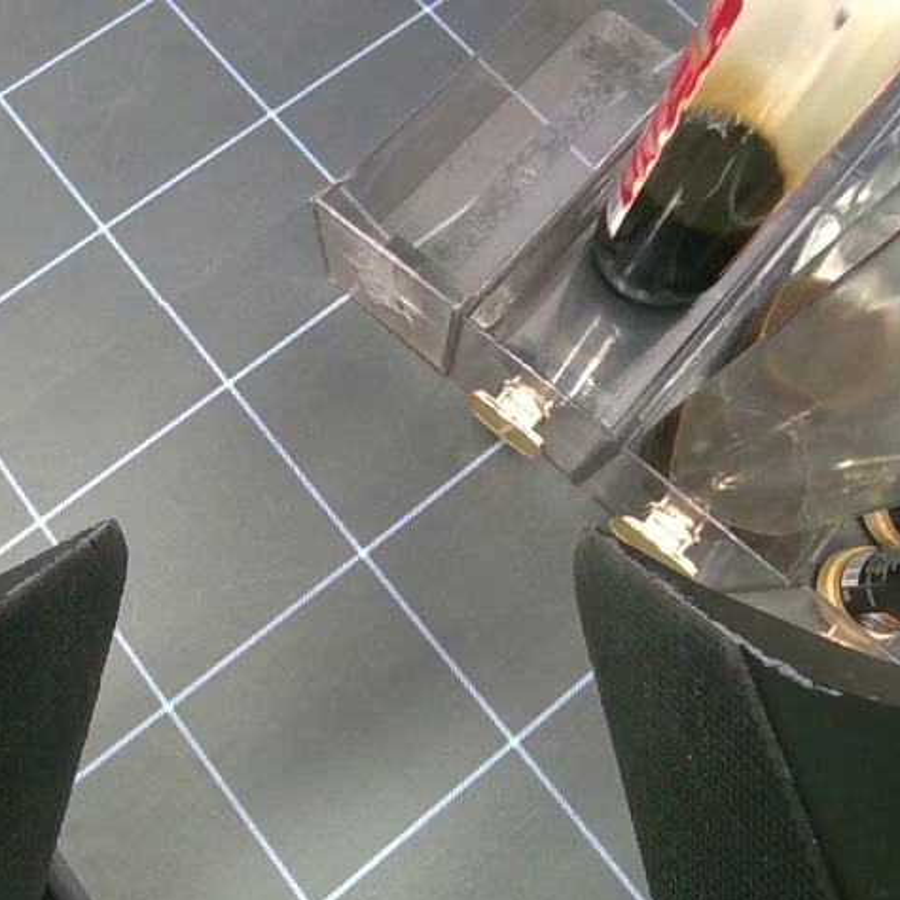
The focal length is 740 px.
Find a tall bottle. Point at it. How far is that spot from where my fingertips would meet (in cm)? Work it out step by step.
Where the fingertips would meet: at (347, 543), depth ≈ 14.9 cm
Tall bottle: at (777, 76), depth ≈ 22.2 cm
Ahead = object depth - fingertip depth = 22.2 - 14.9 = 7.3 cm
Right of the fingertips ≈ 12.9 cm
Down from the fingertips ≈ -13.2 cm
Straight-line distance = sqrt(ahead^2 + right^2 + down^2) = sqrt(7.3^2 + 12.9^2 + (-13.2)^2) = 19.8 cm
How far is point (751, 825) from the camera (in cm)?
8.3
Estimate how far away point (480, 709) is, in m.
0.32
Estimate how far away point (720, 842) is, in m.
0.09
